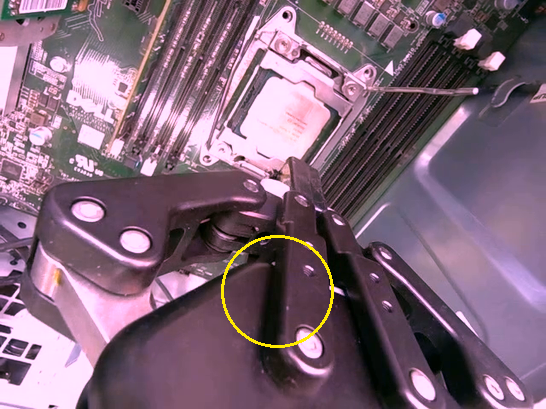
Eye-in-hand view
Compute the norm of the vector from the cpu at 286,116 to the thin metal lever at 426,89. 8.4 cm.
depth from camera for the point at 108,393 4.8 cm.
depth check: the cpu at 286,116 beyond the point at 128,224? Yes.
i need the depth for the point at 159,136 20.1 cm.
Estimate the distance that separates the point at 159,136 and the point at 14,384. 17.8 cm.
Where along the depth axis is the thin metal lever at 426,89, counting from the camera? 19.7 cm.
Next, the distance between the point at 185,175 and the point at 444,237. 14.6 cm.
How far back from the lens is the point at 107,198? 7.6 cm.
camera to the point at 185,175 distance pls 10.1 cm.
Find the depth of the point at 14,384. 20.6 cm.
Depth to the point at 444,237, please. 18.2 cm.
